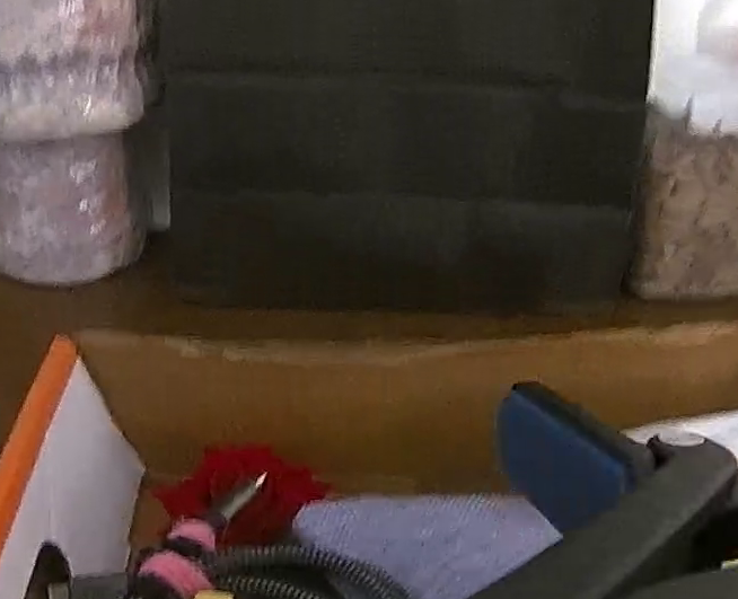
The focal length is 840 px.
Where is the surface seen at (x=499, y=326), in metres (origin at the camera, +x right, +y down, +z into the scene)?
(0.072, 0.016, 0.464)

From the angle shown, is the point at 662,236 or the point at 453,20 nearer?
the point at 453,20

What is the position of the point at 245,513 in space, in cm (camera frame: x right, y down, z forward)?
(-3.8, 7.0, 26.5)

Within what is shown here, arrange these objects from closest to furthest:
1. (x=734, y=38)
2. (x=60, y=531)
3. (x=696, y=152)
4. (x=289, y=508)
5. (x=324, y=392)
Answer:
(x=60, y=531) → (x=289, y=508) → (x=324, y=392) → (x=696, y=152) → (x=734, y=38)

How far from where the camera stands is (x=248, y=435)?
0.317 m

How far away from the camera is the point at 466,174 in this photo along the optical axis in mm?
440

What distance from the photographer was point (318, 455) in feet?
1.063

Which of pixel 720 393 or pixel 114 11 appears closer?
pixel 720 393

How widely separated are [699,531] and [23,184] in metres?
0.432

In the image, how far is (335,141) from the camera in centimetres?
43.3

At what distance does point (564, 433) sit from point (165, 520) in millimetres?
213

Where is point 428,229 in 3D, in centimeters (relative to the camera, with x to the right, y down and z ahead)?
(3.2, -3.7, 45.3)

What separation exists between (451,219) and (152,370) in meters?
0.206

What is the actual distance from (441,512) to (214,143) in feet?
0.824

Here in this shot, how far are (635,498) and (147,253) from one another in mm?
457

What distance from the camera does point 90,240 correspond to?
1.530 feet

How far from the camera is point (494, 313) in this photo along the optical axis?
0.473 m

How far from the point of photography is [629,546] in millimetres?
79

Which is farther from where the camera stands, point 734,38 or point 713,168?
point 734,38

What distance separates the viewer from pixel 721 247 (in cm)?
46.8

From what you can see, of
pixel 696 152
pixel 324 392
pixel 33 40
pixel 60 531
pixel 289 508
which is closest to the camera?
pixel 60 531

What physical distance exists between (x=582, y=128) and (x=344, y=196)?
132 millimetres

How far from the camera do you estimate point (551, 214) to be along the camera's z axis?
448mm
